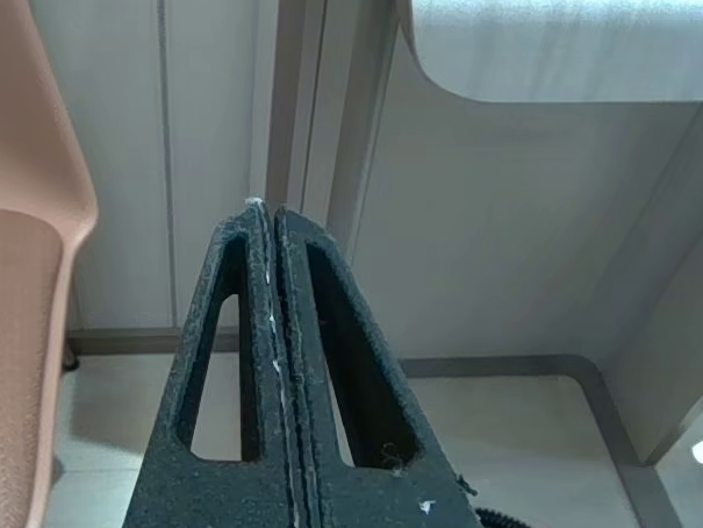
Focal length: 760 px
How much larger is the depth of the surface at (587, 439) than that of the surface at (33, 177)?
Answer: Approximately 51.6 centimetres
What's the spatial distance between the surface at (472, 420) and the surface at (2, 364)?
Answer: Approximately 75.0 centimetres
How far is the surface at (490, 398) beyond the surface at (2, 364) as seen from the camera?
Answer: Approximately 66.8 centimetres
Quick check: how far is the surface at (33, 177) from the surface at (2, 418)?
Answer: Approximately 22.1 centimetres
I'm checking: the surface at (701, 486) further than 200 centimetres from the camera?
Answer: No
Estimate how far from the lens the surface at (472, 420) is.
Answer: Approximately 106.7 centimetres
